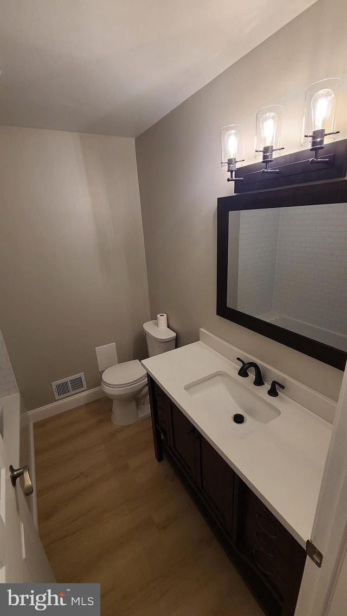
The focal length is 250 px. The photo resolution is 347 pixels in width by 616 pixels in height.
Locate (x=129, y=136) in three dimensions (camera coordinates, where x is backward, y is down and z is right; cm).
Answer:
(-205, -140, -36)

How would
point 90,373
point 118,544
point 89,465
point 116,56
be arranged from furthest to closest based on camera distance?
point 90,373
point 89,465
point 118,544
point 116,56

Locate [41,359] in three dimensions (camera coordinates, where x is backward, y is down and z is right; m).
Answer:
(-2.18, 0.44, -1.14)

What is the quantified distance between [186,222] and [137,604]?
81.6 inches

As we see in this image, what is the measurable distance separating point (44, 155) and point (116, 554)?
8.44 ft

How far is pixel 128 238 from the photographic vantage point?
232 centimetres

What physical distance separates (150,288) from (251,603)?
83.8 inches

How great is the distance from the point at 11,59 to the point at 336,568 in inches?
79.2

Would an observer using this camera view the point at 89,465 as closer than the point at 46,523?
No

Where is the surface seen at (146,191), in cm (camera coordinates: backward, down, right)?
(-214, -99, -23)

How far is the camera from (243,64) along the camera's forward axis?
1.15 metres

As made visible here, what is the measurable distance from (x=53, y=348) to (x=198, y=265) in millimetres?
1468

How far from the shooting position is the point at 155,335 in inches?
84.4

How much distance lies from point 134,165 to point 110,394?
1952 millimetres

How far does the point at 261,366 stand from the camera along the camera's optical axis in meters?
1.38

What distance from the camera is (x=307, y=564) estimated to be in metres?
0.65

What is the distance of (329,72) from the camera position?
880 millimetres

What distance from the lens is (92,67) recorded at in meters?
1.16

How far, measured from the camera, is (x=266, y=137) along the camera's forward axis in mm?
1051

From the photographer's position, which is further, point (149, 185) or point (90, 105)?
point (149, 185)

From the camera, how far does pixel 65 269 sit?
2115mm

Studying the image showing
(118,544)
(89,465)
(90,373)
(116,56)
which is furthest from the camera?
(90,373)
